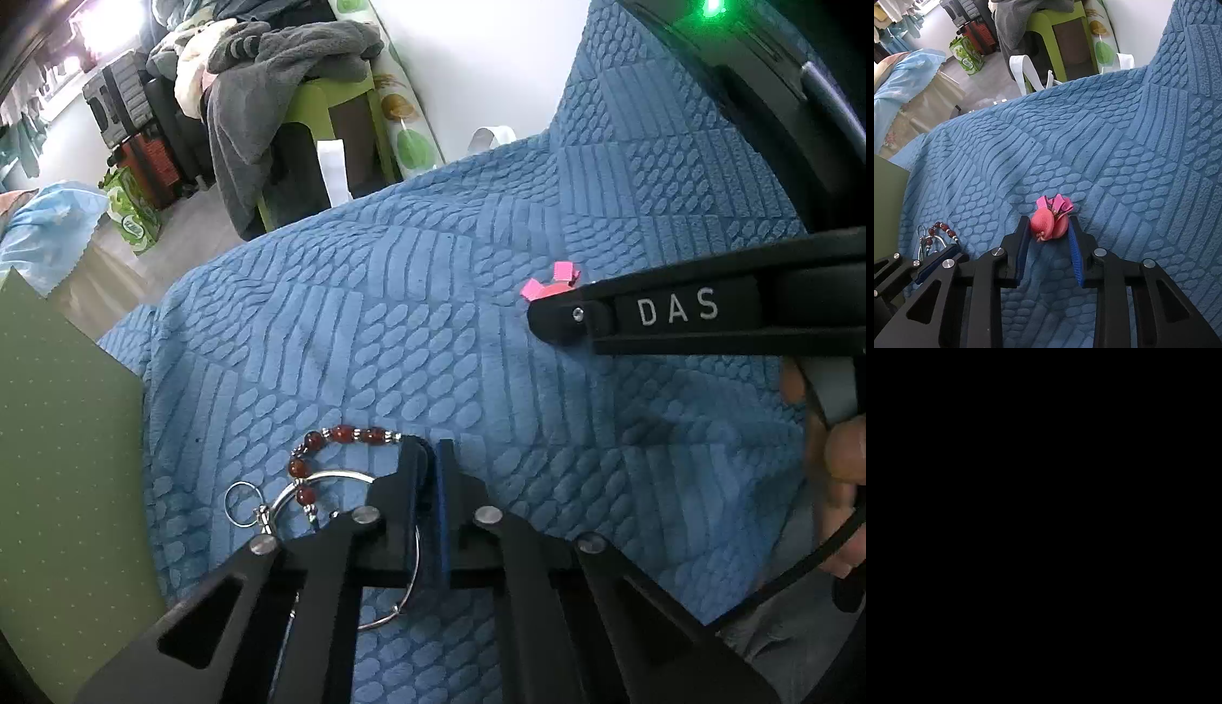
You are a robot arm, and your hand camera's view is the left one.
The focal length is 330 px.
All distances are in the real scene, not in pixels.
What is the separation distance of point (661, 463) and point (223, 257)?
11.13 inches

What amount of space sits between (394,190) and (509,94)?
13.77 inches

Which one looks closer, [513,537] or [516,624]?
[516,624]

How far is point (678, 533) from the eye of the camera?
103 millimetres

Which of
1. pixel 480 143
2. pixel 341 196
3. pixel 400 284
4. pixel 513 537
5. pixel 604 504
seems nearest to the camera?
pixel 513 537

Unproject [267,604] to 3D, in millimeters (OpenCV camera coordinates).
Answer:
(-34, 51, 51)

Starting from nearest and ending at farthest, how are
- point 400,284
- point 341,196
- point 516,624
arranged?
point 516,624 → point 400,284 → point 341,196

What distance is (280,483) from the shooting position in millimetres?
121

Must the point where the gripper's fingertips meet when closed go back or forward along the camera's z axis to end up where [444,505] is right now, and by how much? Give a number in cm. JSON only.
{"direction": "back", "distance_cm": 4.6}

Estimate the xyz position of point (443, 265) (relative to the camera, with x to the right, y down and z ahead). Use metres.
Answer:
(0.009, -0.054, 0.180)

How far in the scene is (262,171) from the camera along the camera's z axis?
0.52 m

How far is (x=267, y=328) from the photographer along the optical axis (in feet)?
0.52

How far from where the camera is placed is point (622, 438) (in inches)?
5.06

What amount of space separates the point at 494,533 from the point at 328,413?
0.09 metres

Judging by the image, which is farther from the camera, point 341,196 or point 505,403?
point 341,196

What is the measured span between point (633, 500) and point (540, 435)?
2.08 inches

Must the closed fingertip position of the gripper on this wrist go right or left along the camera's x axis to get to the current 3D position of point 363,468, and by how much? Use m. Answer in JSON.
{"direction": "left", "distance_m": 0.024}

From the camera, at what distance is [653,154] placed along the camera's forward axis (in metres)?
0.16

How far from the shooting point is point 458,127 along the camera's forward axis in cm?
53.4

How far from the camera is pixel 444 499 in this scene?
87 mm

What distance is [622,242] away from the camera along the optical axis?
0.19 metres

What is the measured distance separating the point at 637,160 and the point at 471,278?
0.534ft

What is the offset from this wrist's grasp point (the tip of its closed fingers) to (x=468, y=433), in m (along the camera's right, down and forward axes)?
(0.018, -0.006, 0.003)

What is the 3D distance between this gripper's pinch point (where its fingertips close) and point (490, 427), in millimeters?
28

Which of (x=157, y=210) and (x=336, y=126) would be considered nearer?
(x=336, y=126)

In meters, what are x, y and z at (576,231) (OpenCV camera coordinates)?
(0.103, -0.089, 0.198)

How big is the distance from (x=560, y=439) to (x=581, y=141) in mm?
231
